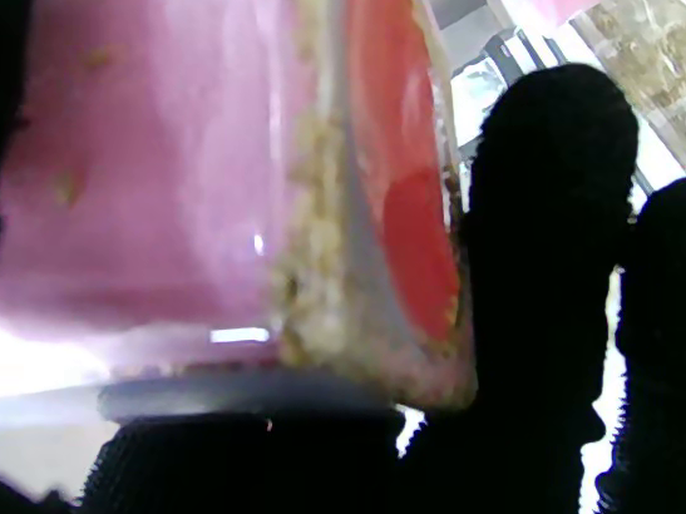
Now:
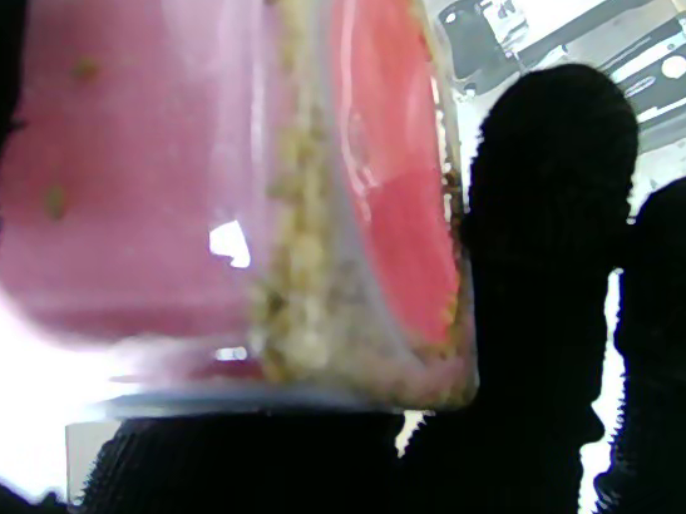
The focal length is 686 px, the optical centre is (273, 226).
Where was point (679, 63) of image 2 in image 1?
hidden
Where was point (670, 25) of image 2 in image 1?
hidden
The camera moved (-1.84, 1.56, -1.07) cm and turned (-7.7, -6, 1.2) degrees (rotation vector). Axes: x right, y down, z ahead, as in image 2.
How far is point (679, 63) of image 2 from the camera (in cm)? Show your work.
Match in image 1: hidden, so can't triangulate
Depth: about 61.5 cm
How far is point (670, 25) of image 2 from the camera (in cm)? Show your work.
Match in image 1: hidden, so can't triangulate
Depth: about 63.0 cm
